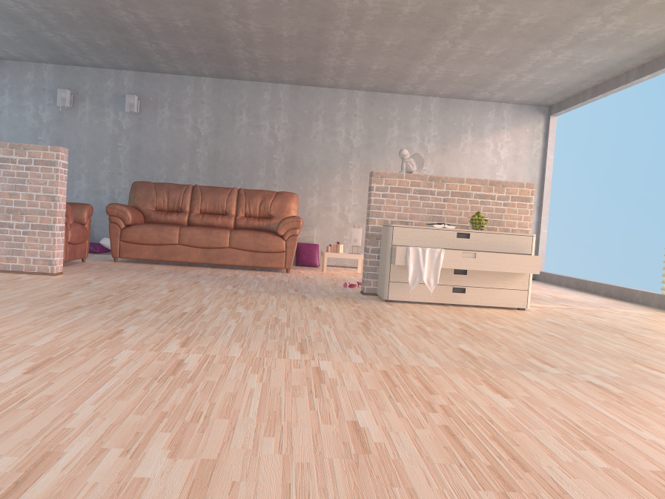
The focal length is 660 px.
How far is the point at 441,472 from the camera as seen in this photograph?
154 centimetres

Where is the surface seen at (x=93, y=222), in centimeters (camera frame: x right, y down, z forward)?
(-326, -37, 900)

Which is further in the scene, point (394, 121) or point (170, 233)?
point (394, 121)

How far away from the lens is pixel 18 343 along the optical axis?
2.67 meters

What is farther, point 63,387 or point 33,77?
point 33,77

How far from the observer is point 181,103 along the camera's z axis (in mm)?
9010

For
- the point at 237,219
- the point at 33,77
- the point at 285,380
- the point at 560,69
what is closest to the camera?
the point at 285,380

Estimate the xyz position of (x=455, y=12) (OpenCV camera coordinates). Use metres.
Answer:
(1.06, -2.04, 5.68)

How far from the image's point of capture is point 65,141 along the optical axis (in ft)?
29.3

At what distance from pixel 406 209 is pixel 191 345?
10.1 feet

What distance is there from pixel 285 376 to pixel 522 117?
25.7 feet

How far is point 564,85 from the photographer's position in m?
8.02

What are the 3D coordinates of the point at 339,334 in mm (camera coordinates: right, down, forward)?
(39, 446, 3430)

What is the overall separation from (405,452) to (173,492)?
61 cm

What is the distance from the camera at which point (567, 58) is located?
6.83m

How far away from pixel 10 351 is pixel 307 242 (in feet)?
21.6

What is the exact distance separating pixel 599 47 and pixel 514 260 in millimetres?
2758

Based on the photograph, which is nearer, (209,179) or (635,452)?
(635,452)

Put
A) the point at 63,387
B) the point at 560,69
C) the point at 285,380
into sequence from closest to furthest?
the point at 63,387 < the point at 285,380 < the point at 560,69

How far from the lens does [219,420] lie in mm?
1830

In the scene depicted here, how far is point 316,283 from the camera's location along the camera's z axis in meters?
6.38

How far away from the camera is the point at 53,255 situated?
5.41 m

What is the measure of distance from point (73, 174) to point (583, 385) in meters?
7.94
